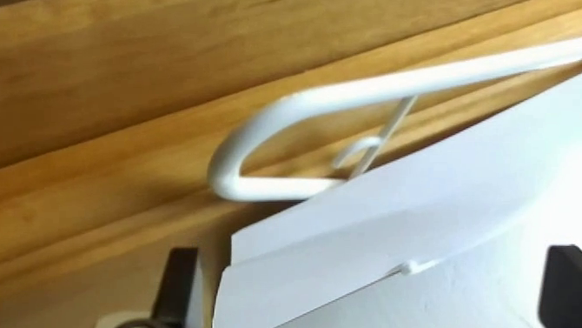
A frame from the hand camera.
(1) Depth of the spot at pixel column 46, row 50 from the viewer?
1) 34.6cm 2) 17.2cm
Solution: 2) 17.2cm
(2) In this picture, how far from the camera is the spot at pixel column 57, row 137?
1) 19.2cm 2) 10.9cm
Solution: 1) 19.2cm
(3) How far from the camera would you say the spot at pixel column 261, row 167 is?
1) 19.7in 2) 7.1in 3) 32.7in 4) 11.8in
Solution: 2) 7.1in
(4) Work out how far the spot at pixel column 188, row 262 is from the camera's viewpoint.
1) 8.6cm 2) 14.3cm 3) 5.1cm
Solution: 2) 14.3cm
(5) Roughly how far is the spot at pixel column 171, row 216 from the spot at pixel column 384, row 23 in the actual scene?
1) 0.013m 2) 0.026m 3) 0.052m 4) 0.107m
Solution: 4) 0.107m
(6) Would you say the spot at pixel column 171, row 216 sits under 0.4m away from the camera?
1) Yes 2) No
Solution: 1) Yes
